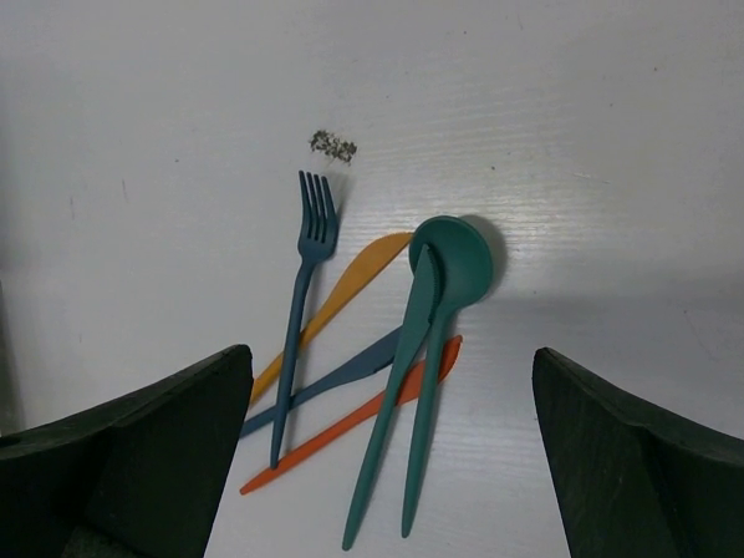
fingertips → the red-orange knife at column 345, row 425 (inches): 5.4
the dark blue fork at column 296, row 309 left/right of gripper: left
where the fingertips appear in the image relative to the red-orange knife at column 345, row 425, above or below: above
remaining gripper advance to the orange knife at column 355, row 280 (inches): 3.6
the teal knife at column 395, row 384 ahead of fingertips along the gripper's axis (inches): 1.7
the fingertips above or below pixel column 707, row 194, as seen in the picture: below
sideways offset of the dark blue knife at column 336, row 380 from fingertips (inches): 1.4 to the left
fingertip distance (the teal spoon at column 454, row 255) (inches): 3.4
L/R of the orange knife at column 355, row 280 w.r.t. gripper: left
